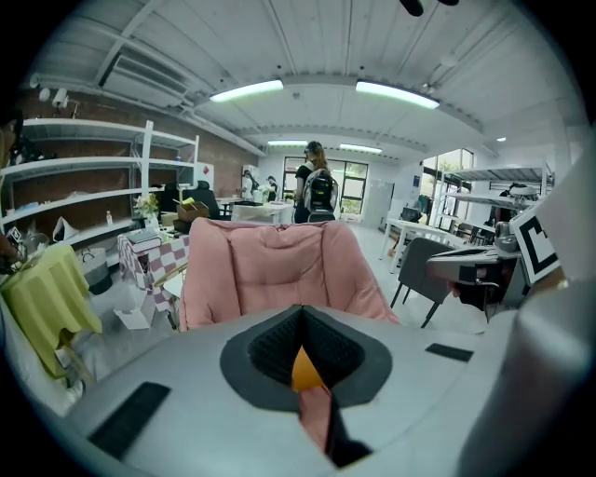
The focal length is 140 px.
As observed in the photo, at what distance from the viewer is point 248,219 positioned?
1.618 m

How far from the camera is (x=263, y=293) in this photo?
0.467 m

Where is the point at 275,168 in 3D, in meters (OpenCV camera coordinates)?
(-0.906, -2.489, 4.810)

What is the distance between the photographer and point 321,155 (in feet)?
4.595

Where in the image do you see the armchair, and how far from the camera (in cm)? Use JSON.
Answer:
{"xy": [270, 265], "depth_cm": 47.8}

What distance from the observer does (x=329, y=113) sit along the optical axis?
2.517 m

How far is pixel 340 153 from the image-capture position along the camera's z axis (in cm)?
456.3

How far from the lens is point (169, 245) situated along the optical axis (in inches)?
26.86

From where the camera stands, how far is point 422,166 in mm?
4121

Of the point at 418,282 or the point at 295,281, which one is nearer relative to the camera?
the point at 295,281

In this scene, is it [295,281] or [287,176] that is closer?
[295,281]

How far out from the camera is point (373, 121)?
2.496m

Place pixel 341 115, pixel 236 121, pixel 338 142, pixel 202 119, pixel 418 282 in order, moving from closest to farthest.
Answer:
pixel 418 282
pixel 202 119
pixel 341 115
pixel 236 121
pixel 338 142

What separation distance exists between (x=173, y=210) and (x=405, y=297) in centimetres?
309.5

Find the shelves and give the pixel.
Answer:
(93, 165)

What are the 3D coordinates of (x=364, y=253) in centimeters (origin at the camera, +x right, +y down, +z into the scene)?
(127.6, 34.5, 265.0)

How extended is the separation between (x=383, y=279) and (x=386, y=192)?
4.137 meters

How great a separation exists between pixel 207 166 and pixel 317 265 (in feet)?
10.160

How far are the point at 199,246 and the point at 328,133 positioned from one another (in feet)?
13.706
